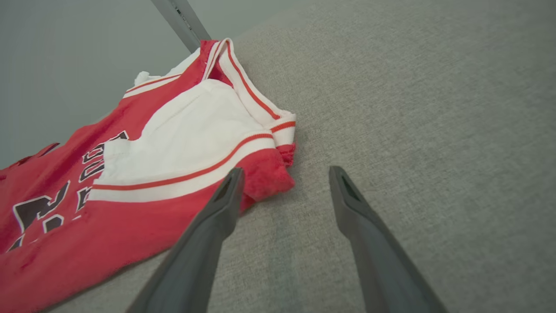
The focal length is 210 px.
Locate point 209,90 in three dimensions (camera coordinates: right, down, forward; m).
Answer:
(-0.062, -0.060, 0.193)

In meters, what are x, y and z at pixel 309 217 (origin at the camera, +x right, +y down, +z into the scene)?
(0.017, 0.034, 0.119)

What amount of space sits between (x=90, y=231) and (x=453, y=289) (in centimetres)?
22.3

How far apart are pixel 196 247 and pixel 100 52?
0.664 m

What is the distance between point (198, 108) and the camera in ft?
0.614

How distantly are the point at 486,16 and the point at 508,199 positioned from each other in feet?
0.499

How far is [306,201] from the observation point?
12.4cm

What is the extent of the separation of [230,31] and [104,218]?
54.6cm

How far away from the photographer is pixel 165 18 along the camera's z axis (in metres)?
0.494

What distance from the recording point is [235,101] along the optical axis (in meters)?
0.175

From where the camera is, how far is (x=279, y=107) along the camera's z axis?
0.566 feet

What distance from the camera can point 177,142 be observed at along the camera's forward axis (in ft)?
0.573

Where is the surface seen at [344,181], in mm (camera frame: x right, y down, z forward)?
(29, 11, 94)

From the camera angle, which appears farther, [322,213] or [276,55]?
[276,55]

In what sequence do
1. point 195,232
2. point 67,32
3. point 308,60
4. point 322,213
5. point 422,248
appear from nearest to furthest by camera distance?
1. point 195,232
2. point 422,248
3. point 322,213
4. point 308,60
5. point 67,32

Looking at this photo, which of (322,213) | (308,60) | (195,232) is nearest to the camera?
(195,232)

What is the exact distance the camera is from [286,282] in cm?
10.7

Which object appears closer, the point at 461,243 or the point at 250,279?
the point at 461,243

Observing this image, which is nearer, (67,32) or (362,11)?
(362,11)

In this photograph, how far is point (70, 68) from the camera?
511 mm

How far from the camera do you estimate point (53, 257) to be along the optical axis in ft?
0.512

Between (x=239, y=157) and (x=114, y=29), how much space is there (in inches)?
23.11

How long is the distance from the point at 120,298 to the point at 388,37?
0.278 m
